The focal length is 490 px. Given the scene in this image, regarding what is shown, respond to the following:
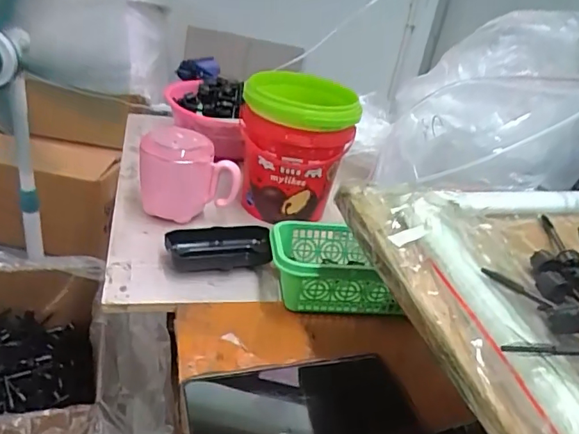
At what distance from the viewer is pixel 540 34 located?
633 millimetres

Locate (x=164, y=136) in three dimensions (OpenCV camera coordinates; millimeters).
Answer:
(-134, -86, 531)

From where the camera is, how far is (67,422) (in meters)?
0.625

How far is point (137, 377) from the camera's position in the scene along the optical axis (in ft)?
2.492

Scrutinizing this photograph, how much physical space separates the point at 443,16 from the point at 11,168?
1470mm

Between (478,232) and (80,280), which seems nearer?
(478,232)

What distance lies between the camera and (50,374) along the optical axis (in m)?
0.804

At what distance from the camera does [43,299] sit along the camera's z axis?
889mm

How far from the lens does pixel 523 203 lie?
0.392m

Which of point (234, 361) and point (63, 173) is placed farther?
point (63, 173)

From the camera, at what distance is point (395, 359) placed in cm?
44.4

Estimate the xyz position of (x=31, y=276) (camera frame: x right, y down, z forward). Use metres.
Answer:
(-0.453, 0.104, 0.866)

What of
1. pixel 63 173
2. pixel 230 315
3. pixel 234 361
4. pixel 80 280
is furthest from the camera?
pixel 63 173

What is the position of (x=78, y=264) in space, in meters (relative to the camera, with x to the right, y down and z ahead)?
(-0.376, 0.084, 0.882)

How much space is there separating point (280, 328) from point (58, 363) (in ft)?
1.939

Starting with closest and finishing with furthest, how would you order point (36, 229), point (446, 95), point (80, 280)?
point (446, 95) → point (80, 280) → point (36, 229)

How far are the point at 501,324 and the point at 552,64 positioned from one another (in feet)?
1.790

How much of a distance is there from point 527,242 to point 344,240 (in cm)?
19.0

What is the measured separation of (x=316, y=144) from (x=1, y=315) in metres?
0.679

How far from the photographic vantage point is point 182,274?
49.0 cm

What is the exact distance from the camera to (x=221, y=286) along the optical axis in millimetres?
486

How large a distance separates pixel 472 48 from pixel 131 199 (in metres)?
0.500

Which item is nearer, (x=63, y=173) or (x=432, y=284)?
(x=432, y=284)
